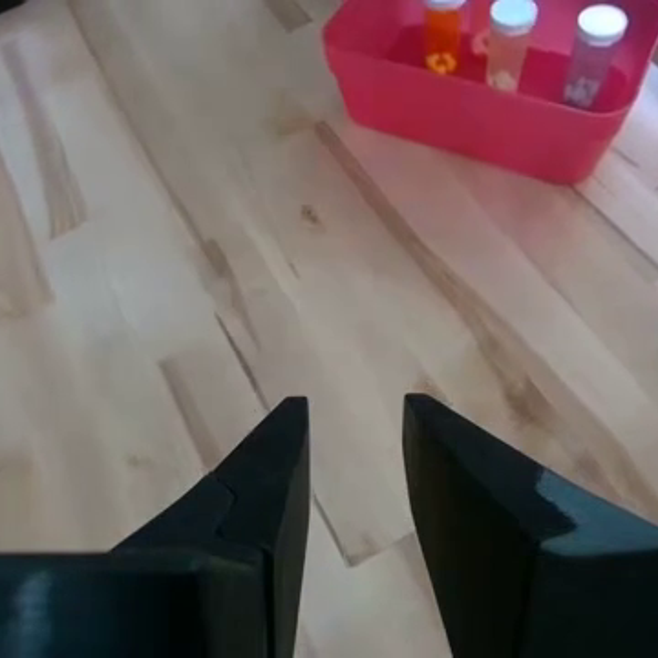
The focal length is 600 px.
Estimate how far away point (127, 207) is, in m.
0.416
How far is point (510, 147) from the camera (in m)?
0.358
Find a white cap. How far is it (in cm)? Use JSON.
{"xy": [613, 26], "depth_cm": 33.2}
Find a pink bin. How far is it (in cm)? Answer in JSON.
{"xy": [520, 130], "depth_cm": 34.2}
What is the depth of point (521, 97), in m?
0.318
